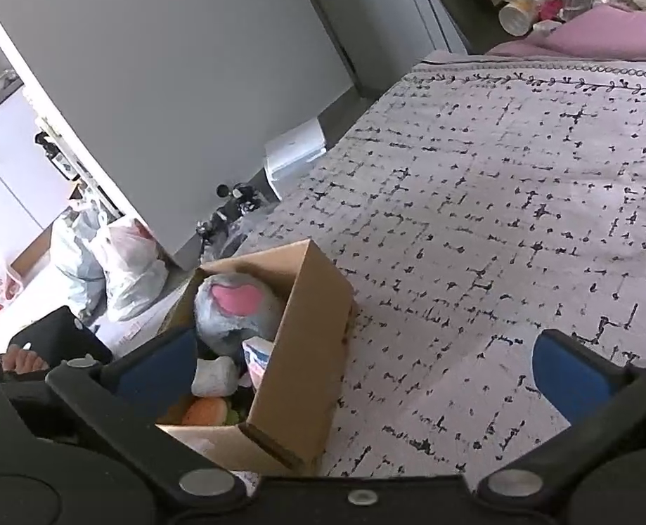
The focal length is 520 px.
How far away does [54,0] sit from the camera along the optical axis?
3.854 ft

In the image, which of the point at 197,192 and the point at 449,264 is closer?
the point at 449,264

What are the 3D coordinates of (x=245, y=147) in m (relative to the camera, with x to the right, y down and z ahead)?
(-0.256, -0.373, 1.679)

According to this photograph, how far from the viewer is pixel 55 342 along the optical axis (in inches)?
50.73

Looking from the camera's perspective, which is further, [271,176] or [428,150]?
[271,176]

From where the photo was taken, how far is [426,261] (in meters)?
0.523

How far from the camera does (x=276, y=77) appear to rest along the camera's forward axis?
167.5cm

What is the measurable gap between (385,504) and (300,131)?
64.17 inches

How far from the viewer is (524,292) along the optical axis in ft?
1.396

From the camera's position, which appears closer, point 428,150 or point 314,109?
point 428,150

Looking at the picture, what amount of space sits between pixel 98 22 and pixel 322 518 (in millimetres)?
1539

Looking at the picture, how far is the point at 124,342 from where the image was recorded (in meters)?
1.531

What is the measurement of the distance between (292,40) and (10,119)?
1514 millimetres

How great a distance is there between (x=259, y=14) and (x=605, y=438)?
173.2cm

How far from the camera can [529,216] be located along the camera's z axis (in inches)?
19.09

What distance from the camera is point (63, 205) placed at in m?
2.450

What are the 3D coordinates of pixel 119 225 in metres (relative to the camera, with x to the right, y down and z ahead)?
(-0.631, -0.101, 1.539)

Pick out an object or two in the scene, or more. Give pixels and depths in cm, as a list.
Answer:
- patterned bedspread (593, 234): 42.8 cm
- brown cardboard box (309, 340): 43.7 cm
